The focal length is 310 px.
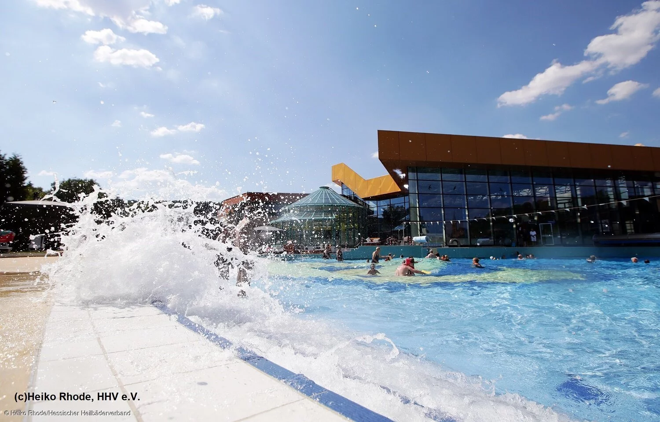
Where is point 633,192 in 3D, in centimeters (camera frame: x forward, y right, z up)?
(2655, 2631, 160)

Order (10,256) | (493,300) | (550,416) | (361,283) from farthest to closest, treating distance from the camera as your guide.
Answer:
(10,256) → (361,283) → (493,300) → (550,416)

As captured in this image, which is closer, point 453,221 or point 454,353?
point 454,353

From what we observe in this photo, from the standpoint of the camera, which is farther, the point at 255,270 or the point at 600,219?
the point at 600,219

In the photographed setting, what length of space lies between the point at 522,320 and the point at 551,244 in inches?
820

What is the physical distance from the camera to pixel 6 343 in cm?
307

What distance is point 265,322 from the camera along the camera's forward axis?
5.29m

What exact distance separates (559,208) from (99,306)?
2997 cm

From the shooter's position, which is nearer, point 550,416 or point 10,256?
point 550,416

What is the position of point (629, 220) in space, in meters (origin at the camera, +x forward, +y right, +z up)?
(25.47, 24.91, -0.80)

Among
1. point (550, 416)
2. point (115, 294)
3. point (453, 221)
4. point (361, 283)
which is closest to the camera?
point (550, 416)

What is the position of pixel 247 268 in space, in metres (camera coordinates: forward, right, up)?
(8.03, -2.15, -1.50)

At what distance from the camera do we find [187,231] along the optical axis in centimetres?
741

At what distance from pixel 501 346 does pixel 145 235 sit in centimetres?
763

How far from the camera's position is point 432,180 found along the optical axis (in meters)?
22.8

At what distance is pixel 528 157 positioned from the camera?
73.4ft

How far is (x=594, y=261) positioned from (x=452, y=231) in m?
8.00

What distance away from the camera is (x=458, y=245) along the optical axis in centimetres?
2217

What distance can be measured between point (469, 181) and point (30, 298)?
24.3 meters

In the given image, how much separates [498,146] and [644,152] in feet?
43.7

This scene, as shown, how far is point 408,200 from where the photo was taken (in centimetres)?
2686

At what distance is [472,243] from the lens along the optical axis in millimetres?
22406

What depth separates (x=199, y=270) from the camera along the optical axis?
6.45 meters
